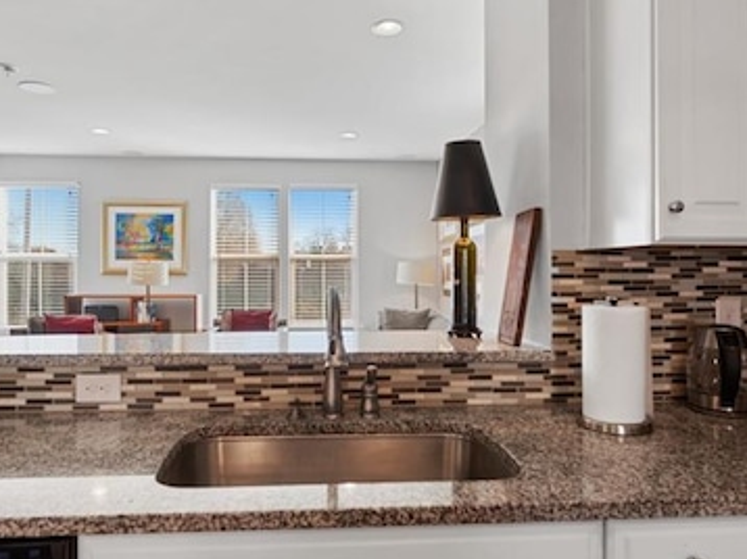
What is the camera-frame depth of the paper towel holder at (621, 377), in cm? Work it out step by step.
Opposite edges: (616, 303), (616, 436)
Actual span across the view ≈ 30.8 cm
Span in pixels = 436 − 303 = 133 px
Focal length ≈ 550 px
Depth = focal length × actual span ÷ span in pixels = 550 × 30.8 ÷ 133 = 127.4 cm
